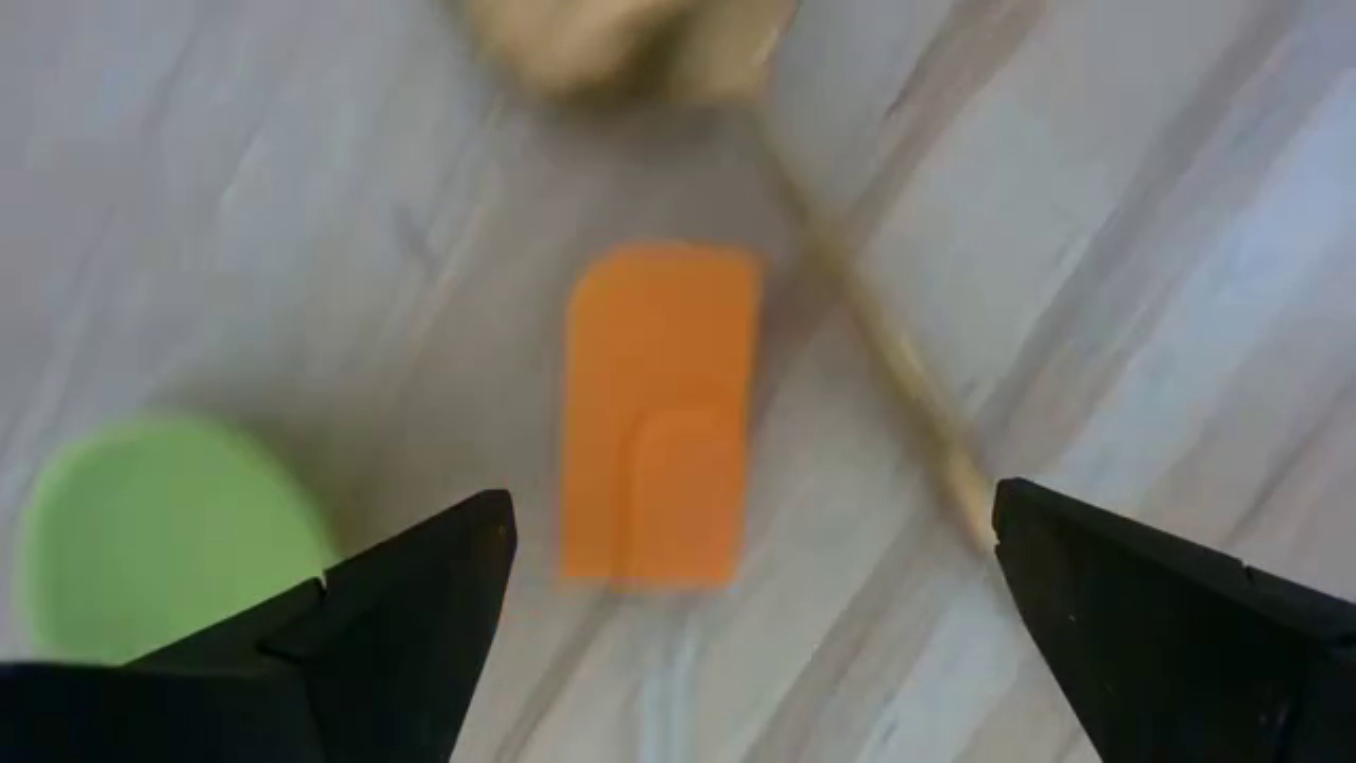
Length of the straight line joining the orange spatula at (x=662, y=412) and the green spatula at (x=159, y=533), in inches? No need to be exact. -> My estimate is 3 in.
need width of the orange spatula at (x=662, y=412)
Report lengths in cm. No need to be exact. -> Close to 3 cm.
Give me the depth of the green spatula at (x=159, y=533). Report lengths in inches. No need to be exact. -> I'd estimate 4 in.
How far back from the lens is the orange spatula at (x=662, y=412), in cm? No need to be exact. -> Estimated at 12 cm.
